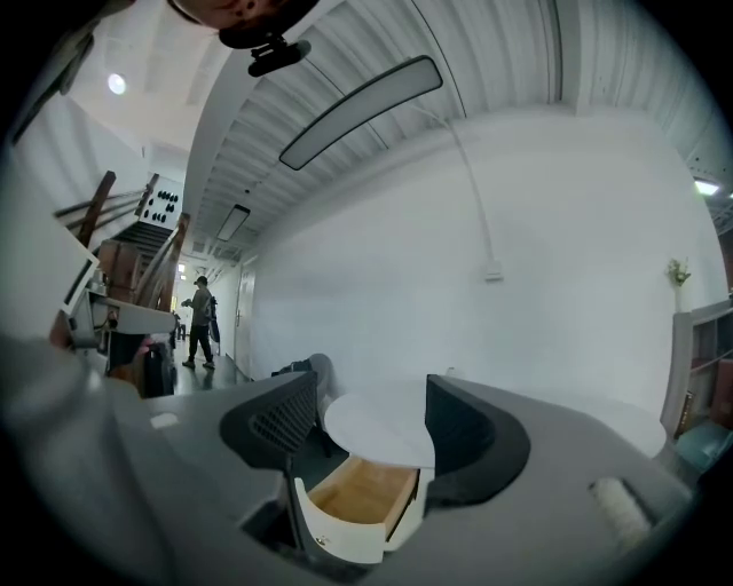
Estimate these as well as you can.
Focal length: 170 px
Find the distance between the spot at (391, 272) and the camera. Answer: 110.3 cm.
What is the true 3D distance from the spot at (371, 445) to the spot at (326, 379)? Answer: 85.6 cm.
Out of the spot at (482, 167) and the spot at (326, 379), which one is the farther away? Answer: The spot at (326, 379).
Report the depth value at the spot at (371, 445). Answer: 37.4 cm.
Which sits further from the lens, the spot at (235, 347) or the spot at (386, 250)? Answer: The spot at (235, 347).
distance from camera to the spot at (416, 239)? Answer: 103.3 cm.
